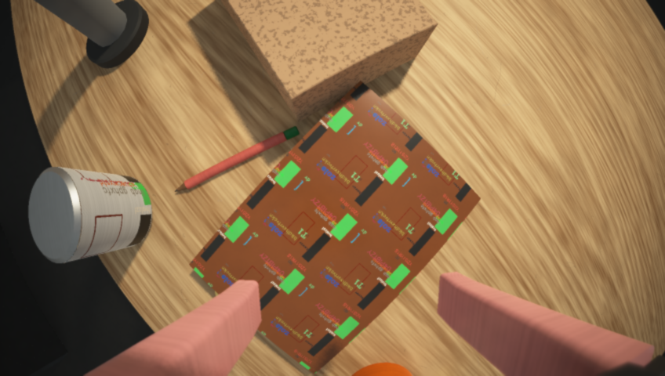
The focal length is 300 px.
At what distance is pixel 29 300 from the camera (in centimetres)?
77.6

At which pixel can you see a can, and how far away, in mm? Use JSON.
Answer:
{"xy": [87, 213], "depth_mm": 160}

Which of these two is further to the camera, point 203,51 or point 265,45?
point 203,51

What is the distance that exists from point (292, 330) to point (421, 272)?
0.431ft

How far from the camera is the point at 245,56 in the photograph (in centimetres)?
26.8

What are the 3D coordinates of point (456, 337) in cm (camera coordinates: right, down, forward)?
(13.1, 15.7, 26.4)

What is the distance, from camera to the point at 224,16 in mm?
269

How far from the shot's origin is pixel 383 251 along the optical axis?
0.795ft

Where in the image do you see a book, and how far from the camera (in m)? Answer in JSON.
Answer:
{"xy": [339, 227], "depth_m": 0.242}

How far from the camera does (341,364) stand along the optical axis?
260 millimetres

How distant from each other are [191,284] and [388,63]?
0.920 feet

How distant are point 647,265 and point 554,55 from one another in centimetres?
38.5

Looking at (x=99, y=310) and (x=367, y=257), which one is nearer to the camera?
(x=367, y=257)

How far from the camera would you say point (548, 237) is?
0.891ft

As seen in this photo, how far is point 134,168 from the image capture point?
10.23 inches

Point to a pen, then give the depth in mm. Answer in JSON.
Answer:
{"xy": [239, 157], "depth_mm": 255}

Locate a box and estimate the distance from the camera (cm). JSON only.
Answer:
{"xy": [329, 43], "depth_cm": 20.2}

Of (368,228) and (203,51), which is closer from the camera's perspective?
(368,228)

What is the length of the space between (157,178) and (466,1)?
399 millimetres

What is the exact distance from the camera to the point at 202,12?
0.268 metres

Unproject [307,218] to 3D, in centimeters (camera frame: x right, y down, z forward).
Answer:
(-2.0, 2.5, 24.1)
